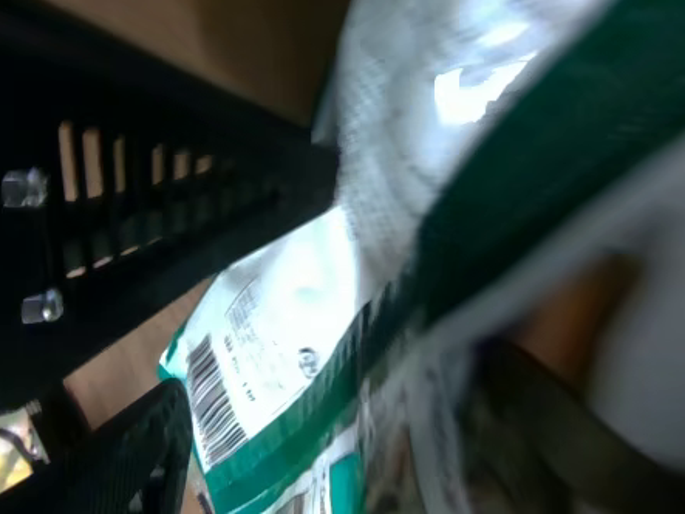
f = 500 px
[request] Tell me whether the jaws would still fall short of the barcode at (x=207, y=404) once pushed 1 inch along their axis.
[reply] Yes.
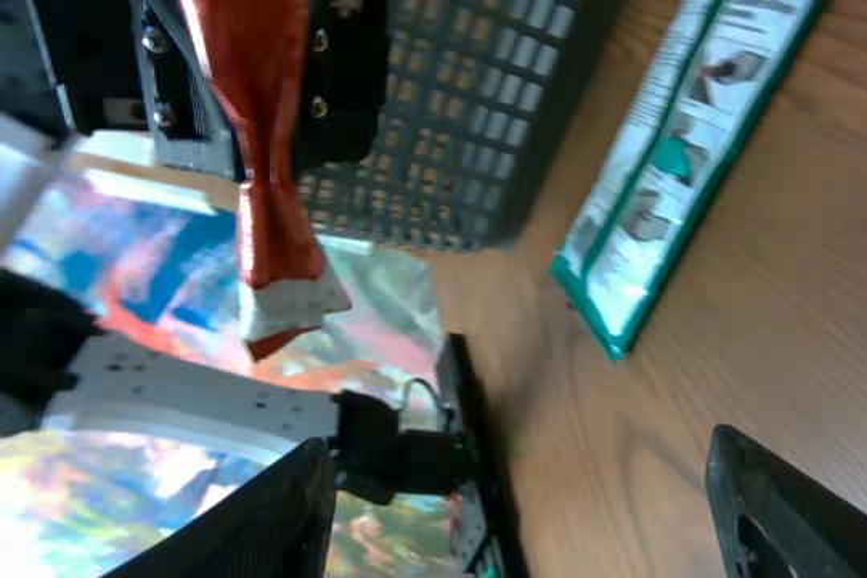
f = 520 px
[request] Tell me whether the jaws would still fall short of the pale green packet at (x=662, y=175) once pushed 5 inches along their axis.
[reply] Yes.
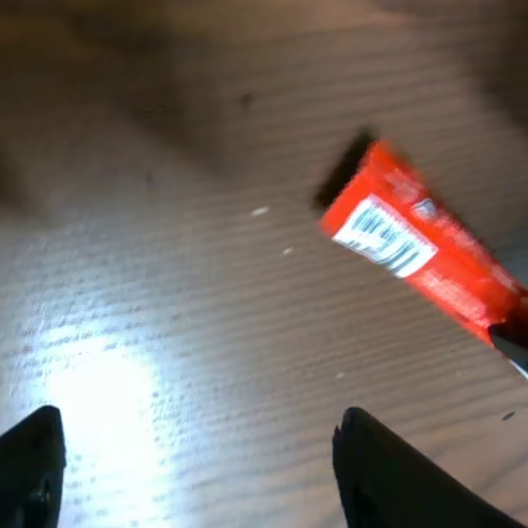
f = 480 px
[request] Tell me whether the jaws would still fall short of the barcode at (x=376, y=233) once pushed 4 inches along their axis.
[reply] No.
